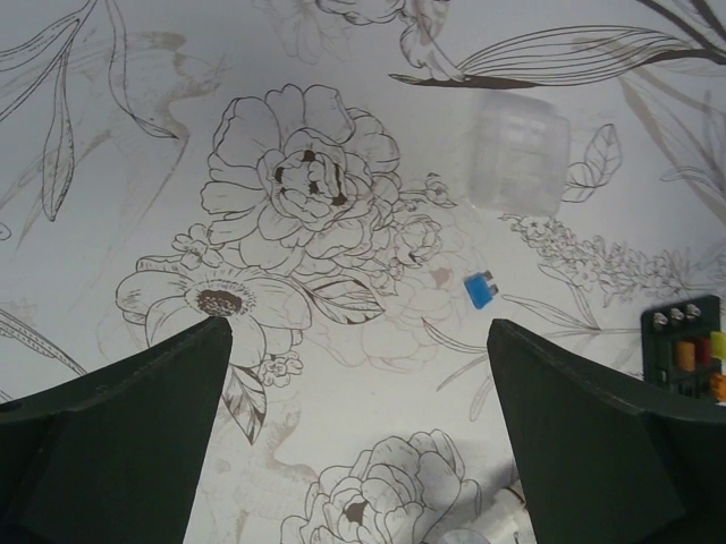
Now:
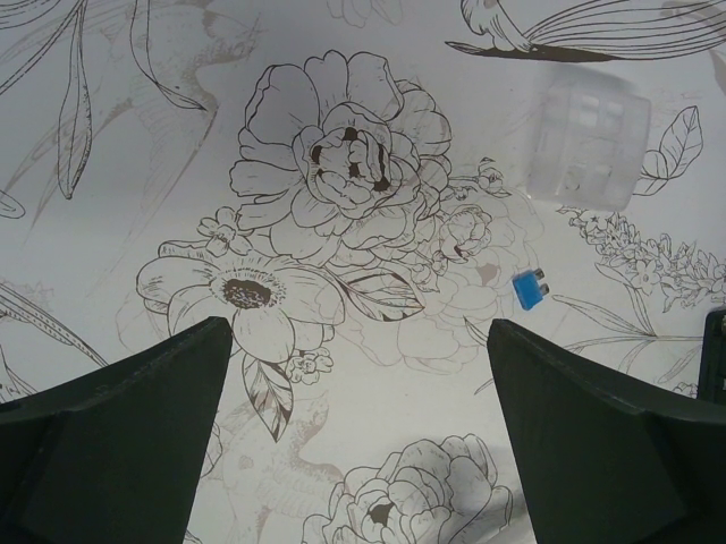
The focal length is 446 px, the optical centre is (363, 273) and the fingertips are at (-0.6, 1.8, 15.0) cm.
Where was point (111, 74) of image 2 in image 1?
[92, 109]
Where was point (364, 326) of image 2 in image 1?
[330, 330]
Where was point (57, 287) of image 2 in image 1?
[40, 302]
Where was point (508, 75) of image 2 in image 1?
[446, 101]
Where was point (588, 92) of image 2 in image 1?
[514, 113]
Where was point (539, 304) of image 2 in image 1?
[490, 304]
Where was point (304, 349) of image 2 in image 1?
[275, 353]
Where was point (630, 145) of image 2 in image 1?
[555, 158]
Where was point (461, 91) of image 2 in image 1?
[405, 116]
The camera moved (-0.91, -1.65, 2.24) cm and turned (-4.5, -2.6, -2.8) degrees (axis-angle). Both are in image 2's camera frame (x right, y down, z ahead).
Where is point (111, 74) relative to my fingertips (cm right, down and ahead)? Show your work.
Same point in image 1: (92, 109)
Lens distortion: small
Corrected for the turn = (92, 109) rotated by (4.5, 2.6, 2.8) degrees = (120, 60)
Disparity in y = 60 − 74 = -14 px
Pixels from centre = 60 − 273 = -213 px
Depth = (focal length × move down − pixels from centre × move ahead) / disparity = (446 × (-1.65) − (-213) × 2.24) / (-14) = (-735.9 − (-477.12)) / (-14) = -258.78 / (-14) = 18.5 cm
Right of the camera ≈ -10.6 cm
Down from the camera ≈ -8.4 cm
Offset = (right, down, depth) − fingertips = (-10.6, -8.4, 18.5) − (-0.6, 1.8, 15.0) = (-10.0, -10.2, 3.5) cm
Between the fingers? no
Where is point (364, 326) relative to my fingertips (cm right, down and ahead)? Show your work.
Same point in image 1: (330, 330)
Lens distortion: small
Corrected for the turn = (330, 330) rotated by (4.5, 2.6, 2.8) degrees = (349, 293)
Disparity in y = 293 − 326 = -33 px
Pixels from centre = 293 − 273 = 20 px
Depth = (focal length × move down − pixels from centre × move ahead) / disparity = (446 × (-1.65) − 20 × 2.24) / (-33) = (-735.9 − 44.8) / (-33) = -780.7 / (-33) = 23.7 cm
Right of the camera = (x − centre x) × depth / focal length = (364 − 363) × 23.7 / 446 = 0.1 cm
Down from the camera = (y − centre y) × depth / focal length = (326 − 273) × 23.7 / 446 = 2.8 cm
Offset = (right, down, depth) − fingertips = (0.1, 2.8, 23.7) − (-0.6, 1.8, 15.0) = (0.7, 1.0, 8.7) cm
Between the fingers? no
